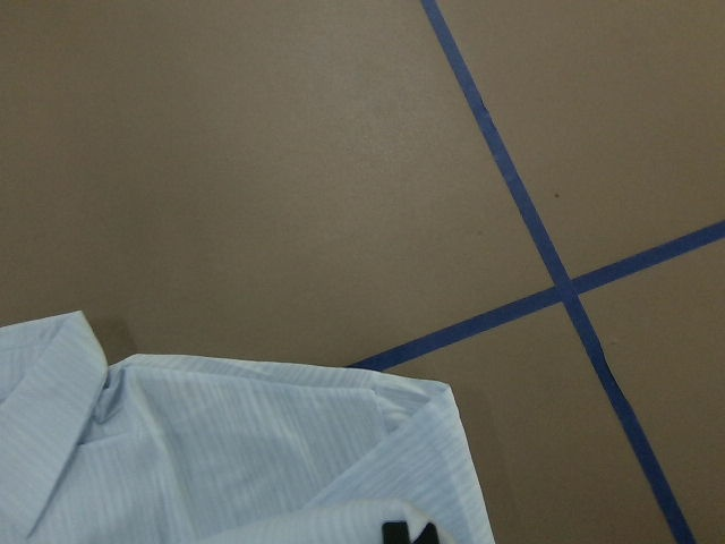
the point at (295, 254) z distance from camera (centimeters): 32.8
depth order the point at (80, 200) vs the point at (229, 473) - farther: point at (80, 200)
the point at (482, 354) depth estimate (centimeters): 30.8
